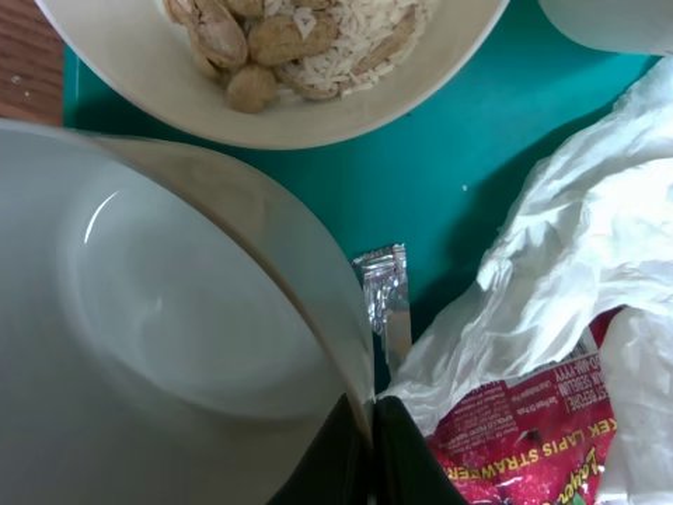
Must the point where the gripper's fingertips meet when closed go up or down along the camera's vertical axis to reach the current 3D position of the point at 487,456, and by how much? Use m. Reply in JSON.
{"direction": "down", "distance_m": 0.030}

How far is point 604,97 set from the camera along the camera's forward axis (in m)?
0.146

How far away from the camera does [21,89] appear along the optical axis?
165 millimetres

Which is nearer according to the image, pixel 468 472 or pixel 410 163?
pixel 468 472

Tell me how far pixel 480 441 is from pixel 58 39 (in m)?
0.191

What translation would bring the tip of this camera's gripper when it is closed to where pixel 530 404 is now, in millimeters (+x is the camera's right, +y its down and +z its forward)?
(55, 15, 45)

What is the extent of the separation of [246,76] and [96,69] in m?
0.038

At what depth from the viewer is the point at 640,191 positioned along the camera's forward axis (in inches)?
4.95

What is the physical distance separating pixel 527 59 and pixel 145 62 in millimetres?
115

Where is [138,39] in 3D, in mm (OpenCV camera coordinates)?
(-53, -57, 125)

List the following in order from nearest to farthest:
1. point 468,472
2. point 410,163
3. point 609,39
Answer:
1. point 609,39
2. point 468,472
3. point 410,163

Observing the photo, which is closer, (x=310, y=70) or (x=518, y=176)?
(x=310, y=70)

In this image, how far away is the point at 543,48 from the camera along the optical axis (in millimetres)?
143

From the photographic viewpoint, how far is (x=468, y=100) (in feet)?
0.492

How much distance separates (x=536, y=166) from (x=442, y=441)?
0.092m

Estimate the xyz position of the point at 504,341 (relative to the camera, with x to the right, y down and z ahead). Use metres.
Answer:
(0.049, 0.026, 0.129)

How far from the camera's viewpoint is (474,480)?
137mm

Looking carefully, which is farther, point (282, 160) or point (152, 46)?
point (282, 160)

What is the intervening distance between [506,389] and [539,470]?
0.026 metres

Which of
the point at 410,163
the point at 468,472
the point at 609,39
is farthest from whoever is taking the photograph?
the point at 410,163

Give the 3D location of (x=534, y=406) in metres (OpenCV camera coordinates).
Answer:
(0.063, 0.049, 0.140)

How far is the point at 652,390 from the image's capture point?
11.9 cm

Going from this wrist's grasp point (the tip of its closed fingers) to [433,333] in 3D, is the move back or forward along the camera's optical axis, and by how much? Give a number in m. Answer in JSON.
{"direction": "forward", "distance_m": 0.055}

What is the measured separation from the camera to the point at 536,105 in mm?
148

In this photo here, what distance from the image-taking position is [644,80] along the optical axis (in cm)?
14.0

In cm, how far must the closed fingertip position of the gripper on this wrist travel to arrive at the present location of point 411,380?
5.7

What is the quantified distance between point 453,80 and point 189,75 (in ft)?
0.269
